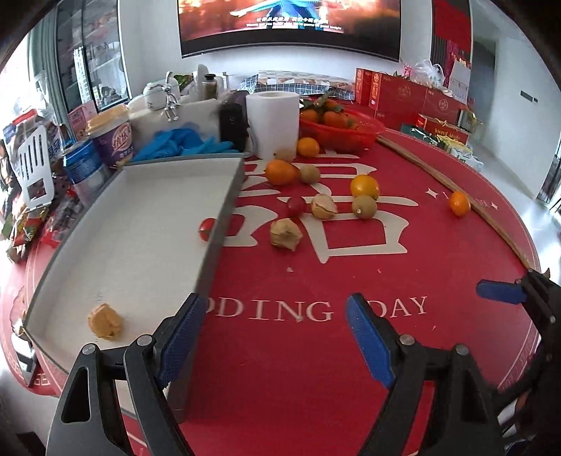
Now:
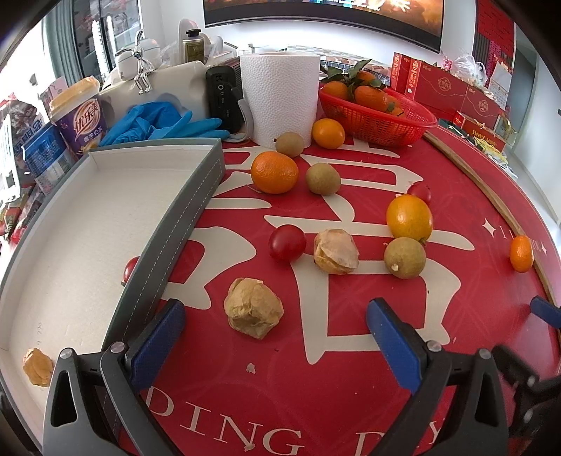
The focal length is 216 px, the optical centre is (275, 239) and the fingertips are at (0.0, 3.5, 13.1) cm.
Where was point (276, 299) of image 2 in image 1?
[298, 228]
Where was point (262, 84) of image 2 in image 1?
[263, 117]
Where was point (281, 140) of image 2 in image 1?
[278, 153]
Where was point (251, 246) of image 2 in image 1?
[273, 212]
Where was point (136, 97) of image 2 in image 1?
[164, 124]
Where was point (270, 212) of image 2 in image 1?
[280, 195]
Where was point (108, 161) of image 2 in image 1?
[142, 174]
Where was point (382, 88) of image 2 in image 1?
[342, 111]
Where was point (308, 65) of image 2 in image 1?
[294, 102]
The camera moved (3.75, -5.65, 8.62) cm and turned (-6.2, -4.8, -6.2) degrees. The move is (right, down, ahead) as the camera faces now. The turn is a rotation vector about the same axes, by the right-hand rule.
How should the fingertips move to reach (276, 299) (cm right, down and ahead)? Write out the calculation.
Same point in image 1: (298, 228)
Lens distortion: small
Without the rotation = (298, 228) rotated by (6.2, 4.8, 6.2) degrees = (319, 208)
Parallax in y = 208 - 299 = -91 px
Pixels from centre = 208 - 239 = -31 px
Depth = (focal length · move down - pixels from centre · move ahead) / parallax = (216 · (-5.65) - (-31) · 8.62) / (-91) = (-1220.4 - (-267.22)) / (-91) = -953.18 / (-91) = 10.5 cm
Right of the camera = (x - centre x) · depth / focal length = (276 - 275) · 10.5 / 216 = 0.0 cm
Down from the camera = (y - centre y) · depth / focal length = (299 - 239) · 10.5 / 216 = 2.9 cm
Offset = (right, down, depth) - fingertips = (0.0, 2.9, 10.5) - (0.0, 3.5, 13.1) = (0.0, -0.6, -2.6) cm
Between the fingers? maybe
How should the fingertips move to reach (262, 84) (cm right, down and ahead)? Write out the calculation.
Same point in image 1: (263, 117)
Lens distortion: too large to triangulate
Depth ≈ 15.4 cm
Right of the camera ≈ -1.1 cm
Down from the camera ≈ -13.6 cm
Offset = (right, down, depth) - fingertips = (-1.1, -13.6, 15.4) - (0.0, 3.5, 13.1) = (-1.1, -17.1, 2.3) cm
Between the fingers? no
